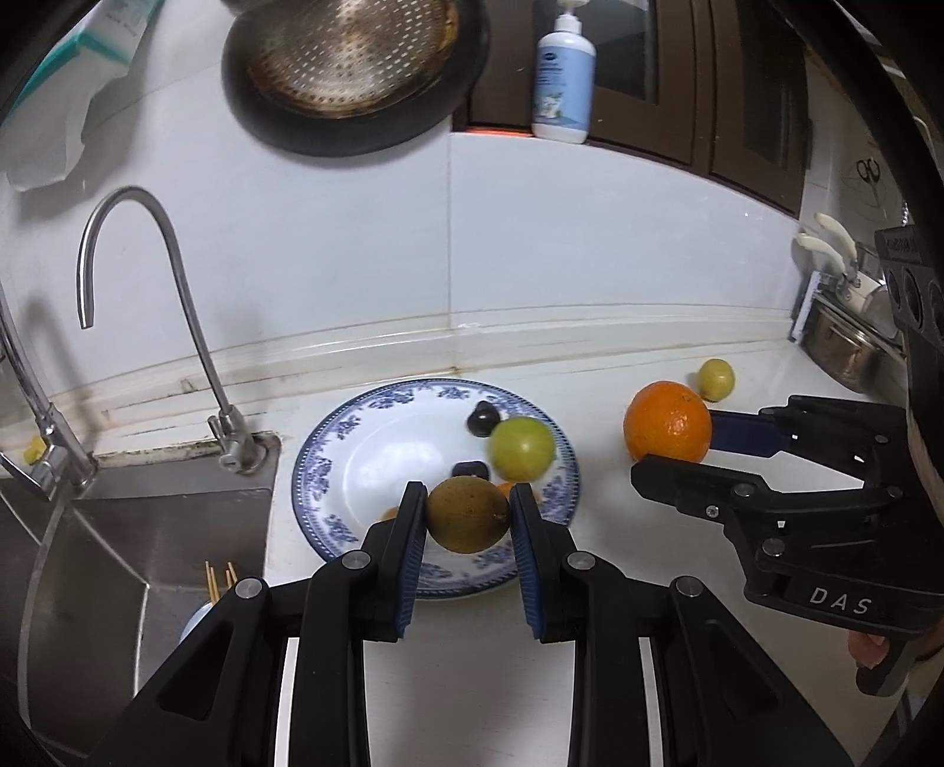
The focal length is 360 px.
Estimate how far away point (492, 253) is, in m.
0.339
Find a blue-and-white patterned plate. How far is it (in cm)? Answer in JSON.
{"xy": [395, 435], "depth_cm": 30.5}
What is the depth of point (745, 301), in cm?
46.4
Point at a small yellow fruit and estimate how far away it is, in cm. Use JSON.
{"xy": [715, 376], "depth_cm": 33.8}
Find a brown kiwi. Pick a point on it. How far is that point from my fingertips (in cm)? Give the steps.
Where the fingertips would meet: pixel (467, 494), depth: about 13.1 cm
Brown kiwi: pixel (466, 512), depth: about 10.4 cm
Ahead = object depth - fingertip depth = 10.4 - 13.1 = -2.7 cm
Right of the fingertips: about 0.0 cm
Down from the fingertips: about -0.2 cm
Straight-line distance = sqrt(ahead^2 + right^2 + down^2) = sqrt((-2.7)^2 + 0.0^2 + (-0.2)^2) = 2.7 cm
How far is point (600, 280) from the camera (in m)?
0.385
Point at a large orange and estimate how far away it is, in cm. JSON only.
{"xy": [666, 419], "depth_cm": 12.8}
